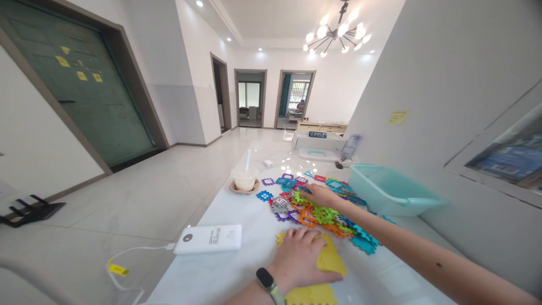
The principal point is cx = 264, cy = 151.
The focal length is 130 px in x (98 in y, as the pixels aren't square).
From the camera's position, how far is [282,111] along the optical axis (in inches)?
300.77

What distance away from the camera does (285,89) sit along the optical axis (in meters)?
6.530

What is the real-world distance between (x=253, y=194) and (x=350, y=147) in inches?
27.90

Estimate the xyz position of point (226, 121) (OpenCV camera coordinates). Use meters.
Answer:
(-1.248, -1.305, 4.316)

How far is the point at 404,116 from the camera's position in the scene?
0.543 metres

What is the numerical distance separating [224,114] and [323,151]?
3933mm

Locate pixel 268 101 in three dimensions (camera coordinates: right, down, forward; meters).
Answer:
(0.150, -1.987, 3.910)

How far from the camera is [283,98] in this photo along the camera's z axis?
6.496 meters

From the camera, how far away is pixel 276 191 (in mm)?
536

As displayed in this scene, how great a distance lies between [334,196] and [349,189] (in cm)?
21.5

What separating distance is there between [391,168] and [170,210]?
225.3 cm

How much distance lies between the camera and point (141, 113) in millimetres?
2182

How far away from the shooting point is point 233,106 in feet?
13.276

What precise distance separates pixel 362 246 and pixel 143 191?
7.577ft

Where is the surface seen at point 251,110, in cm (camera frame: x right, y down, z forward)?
(-63.7, -279.9, 679.2)

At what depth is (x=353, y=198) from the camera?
48.5cm

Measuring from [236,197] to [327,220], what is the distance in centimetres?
31.6

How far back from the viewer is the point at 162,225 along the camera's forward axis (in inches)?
60.50
